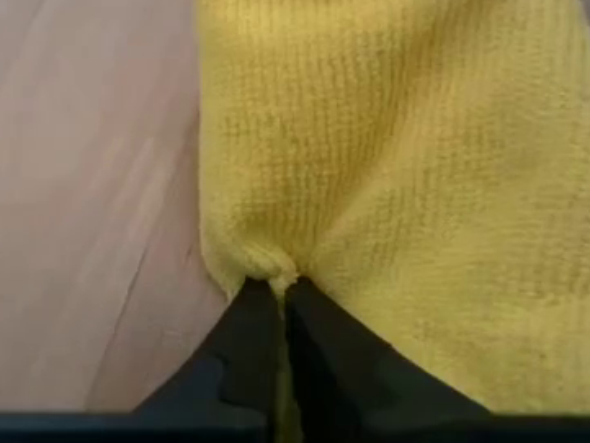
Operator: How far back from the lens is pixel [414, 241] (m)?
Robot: I'd estimate 0.106 m.
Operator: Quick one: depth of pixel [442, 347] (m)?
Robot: Approximately 0.101 m.
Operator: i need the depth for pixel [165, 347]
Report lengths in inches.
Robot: Its depth is about 3.9 in.
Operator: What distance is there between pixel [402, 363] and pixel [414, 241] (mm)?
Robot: ~39 mm
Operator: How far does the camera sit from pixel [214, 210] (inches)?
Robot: Somewhere near 4.0 in.
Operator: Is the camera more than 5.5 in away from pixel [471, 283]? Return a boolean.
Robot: False
